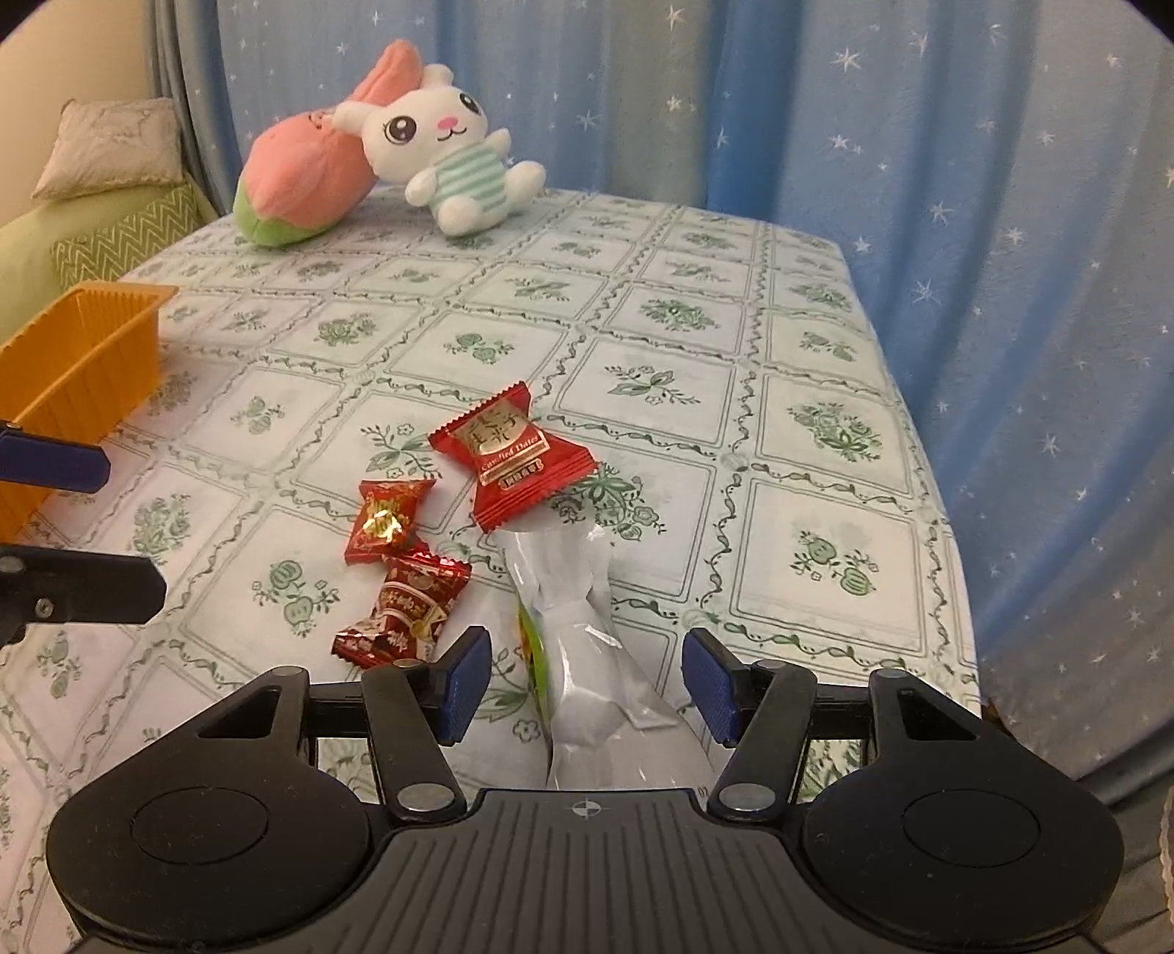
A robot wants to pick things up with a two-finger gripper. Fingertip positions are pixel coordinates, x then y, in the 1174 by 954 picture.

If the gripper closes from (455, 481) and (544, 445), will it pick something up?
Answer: Yes

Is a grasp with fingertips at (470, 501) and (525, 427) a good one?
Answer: No

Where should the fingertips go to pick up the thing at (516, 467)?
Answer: [[426, 492], [577, 437]]

